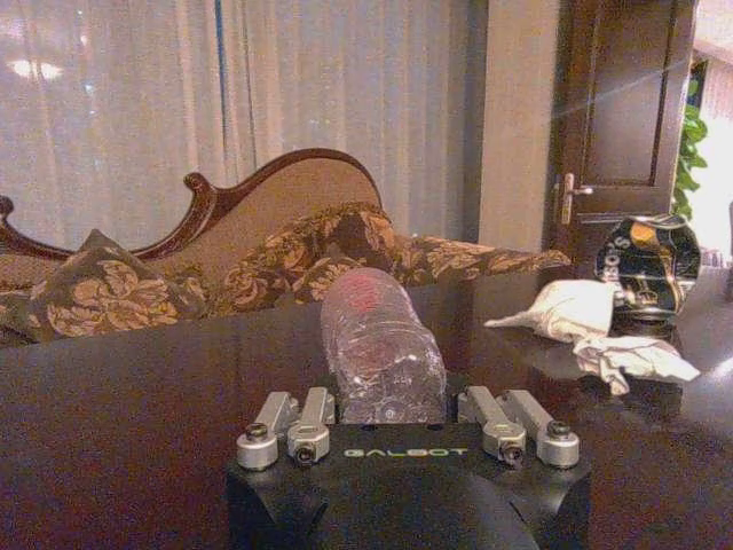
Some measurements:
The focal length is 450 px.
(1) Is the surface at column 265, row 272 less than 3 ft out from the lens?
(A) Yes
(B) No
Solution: (B)
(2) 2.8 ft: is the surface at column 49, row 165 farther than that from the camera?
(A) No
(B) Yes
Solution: (B)
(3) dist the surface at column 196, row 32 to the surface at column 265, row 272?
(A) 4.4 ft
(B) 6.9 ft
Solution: (A)
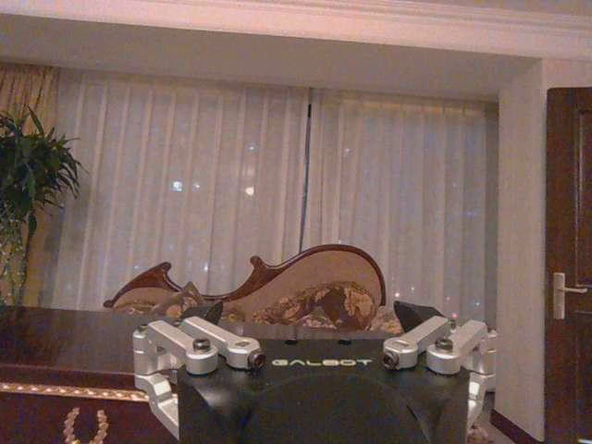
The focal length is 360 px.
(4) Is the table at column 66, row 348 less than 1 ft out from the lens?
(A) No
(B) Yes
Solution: (A)
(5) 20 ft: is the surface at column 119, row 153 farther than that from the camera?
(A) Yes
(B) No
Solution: (B)
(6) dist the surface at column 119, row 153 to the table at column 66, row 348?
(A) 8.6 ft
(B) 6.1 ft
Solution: (A)
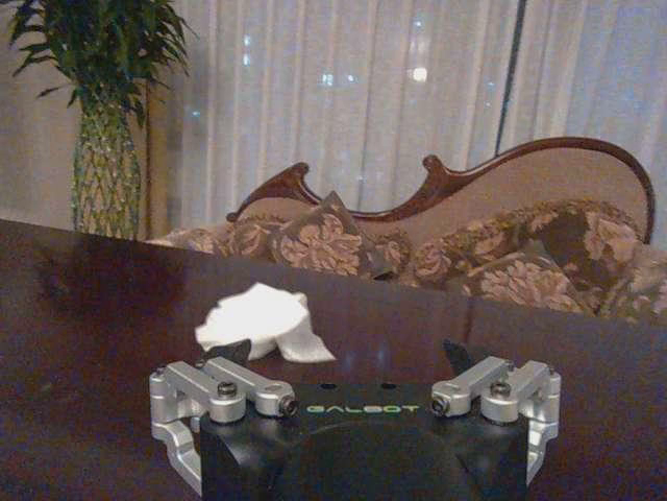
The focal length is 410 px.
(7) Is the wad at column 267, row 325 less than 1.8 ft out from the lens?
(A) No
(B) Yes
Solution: (B)
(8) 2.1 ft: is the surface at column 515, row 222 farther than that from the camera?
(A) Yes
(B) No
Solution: (A)
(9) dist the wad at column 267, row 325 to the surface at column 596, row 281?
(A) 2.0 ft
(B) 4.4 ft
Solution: (B)
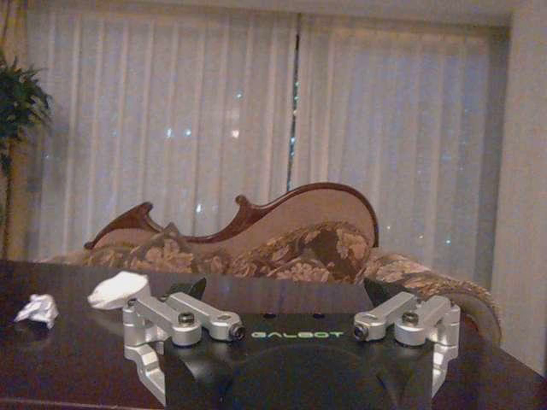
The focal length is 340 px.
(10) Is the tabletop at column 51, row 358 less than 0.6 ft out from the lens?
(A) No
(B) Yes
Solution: (A)
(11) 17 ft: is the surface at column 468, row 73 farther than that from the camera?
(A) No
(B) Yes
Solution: (A)
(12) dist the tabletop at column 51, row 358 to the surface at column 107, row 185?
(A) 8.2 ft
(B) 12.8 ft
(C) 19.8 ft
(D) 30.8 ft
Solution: (A)
